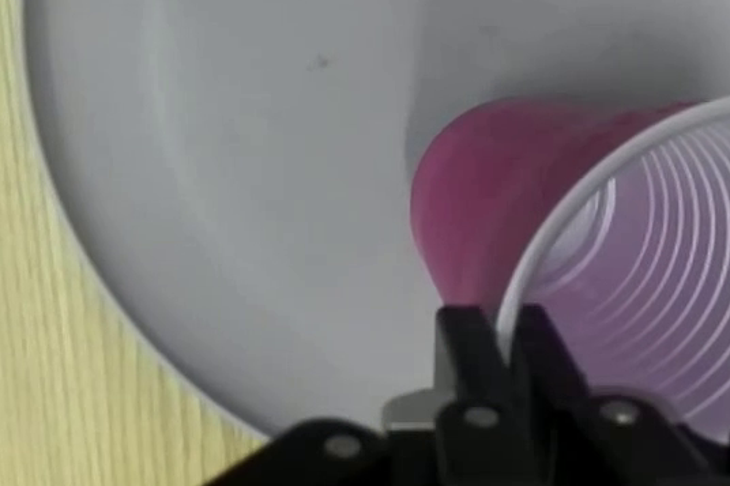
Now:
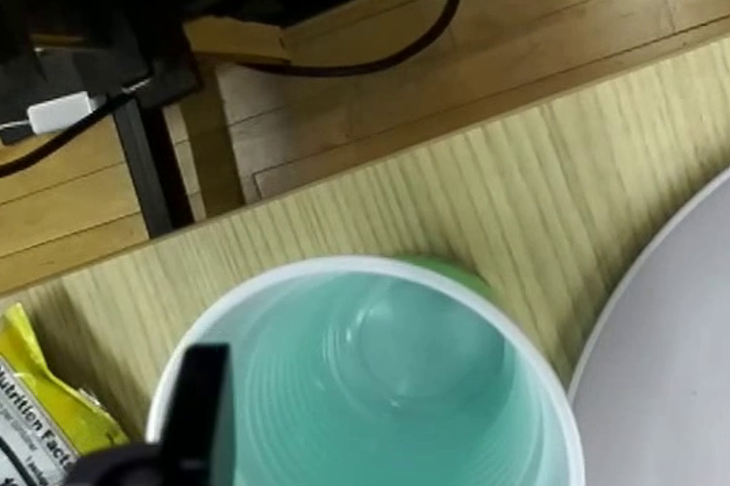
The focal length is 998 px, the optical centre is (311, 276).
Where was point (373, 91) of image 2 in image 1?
out of view
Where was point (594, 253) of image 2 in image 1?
out of view
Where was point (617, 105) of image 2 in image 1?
out of view
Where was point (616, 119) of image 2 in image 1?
out of view
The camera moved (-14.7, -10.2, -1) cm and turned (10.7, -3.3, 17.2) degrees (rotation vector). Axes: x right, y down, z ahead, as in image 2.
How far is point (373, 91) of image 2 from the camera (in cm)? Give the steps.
In image 1: out of view, so can't triangulate
Depth ≈ 103.9 cm
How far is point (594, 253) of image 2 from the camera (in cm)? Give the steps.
In image 1: out of view, so can't triangulate
Depth ≈ 31.2 cm
